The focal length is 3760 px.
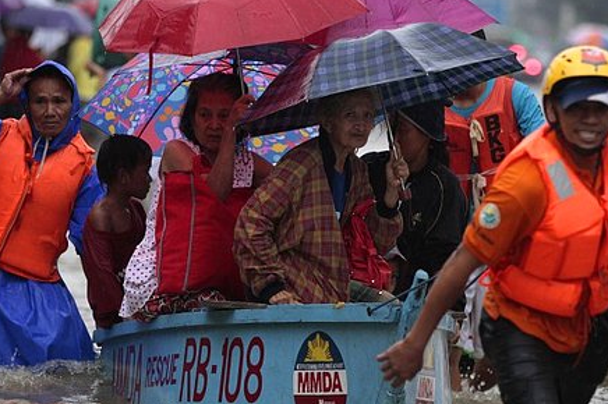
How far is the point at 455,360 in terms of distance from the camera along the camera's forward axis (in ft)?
61.4

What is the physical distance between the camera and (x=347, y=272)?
616 inches

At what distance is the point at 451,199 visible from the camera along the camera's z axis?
57.2ft

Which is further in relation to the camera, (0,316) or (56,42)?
(56,42)

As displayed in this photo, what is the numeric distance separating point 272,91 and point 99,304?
111 inches

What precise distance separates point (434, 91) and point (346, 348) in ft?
6.22

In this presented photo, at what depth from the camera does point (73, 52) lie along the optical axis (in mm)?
56702

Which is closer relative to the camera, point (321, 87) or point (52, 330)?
point (321, 87)

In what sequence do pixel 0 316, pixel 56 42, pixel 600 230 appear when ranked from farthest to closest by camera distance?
pixel 56 42 → pixel 0 316 → pixel 600 230

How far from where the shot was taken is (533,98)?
18575 millimetres

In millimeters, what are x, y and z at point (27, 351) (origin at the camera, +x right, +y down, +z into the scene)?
(-1344, 728, 18220)

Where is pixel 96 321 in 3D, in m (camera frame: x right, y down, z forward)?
(-1.03, 0.59, 18.66)

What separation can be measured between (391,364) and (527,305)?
0.51m

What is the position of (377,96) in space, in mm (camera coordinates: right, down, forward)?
(310, -446, 15927)

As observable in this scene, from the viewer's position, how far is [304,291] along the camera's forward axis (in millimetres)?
15460

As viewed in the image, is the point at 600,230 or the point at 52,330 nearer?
the point at 600,230

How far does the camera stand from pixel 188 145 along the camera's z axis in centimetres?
1654

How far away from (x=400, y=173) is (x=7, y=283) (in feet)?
9.93

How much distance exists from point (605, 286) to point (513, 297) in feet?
1.02

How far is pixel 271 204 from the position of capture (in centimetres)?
1523

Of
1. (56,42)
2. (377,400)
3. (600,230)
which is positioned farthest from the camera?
(56,42)

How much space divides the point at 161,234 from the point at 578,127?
170 inches

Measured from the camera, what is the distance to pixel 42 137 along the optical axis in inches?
721
